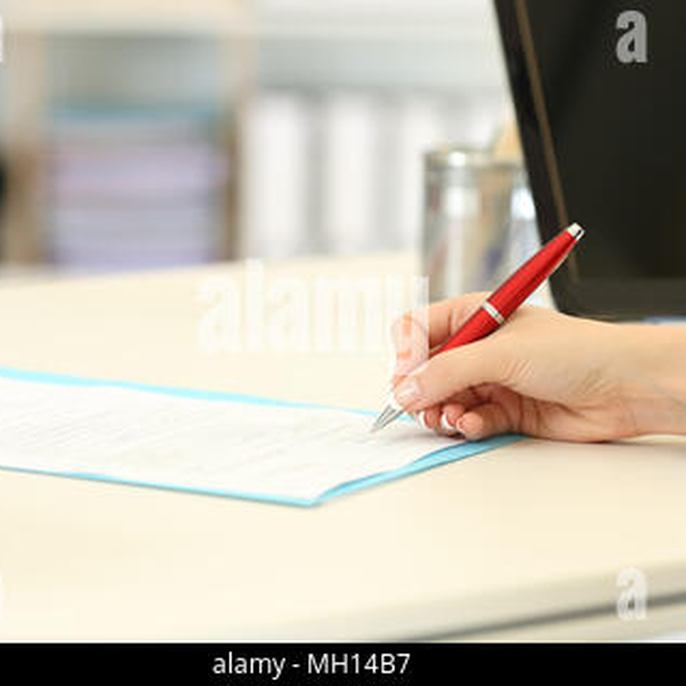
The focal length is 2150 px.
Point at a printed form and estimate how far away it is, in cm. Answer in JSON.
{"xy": [153, 431], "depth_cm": 103.1}
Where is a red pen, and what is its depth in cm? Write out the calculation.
Pixel: (502, 303)
Edges: (371, 429), (579, 228)
Size in the image = sqrt((579 - 371)**2 + (429 - 228)**2) = 289 px
True size ~ 14.1 cm
Depth = focal length * true size / size in the image = 2150 * 14.1 / 289 = 104.9 cm
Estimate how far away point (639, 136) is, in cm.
120.5
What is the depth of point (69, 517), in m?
0.906
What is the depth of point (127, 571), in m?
0.843
